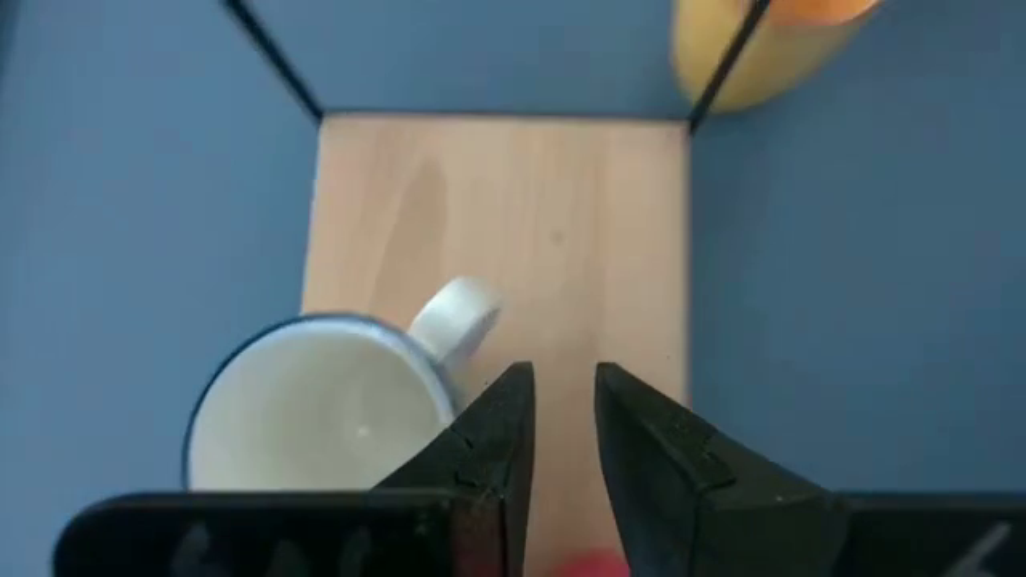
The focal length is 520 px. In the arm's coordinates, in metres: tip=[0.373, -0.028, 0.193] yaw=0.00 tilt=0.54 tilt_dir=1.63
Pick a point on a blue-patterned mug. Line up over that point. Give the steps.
Blue-patterned mug: at (313, 423)
Where the gripper would land: (551, 389)
Error right in the picture ≈ -0.078 m
Error up in the picture ≈ -0.012 m
Picture right, in the arm's axes = (cos(yaw), sin(yaw)) = (cos(0.00), sin(0.00)) = (1.000, 0.000)
Picture up, in the arm's axes = (-sin(yaw), cos(yaw)) = (0.000, 1.000)
Move = error right * picture right + error up * picture up = -0.078 * (1.000, 0.000) + (-0.012) * (0.000, 1.000) = (-0.078, -0.012) m
Goal = tip + move = (0.373, -0.028) + (-0.078, -0.012) = (0.295, -0.040) m
Distance to move = sqrt((-0.078)^2 + (-0.012)^2) = 0.079 m
Lined up before moving (within 0.02 m)? 0.079 >= 0.02, so no
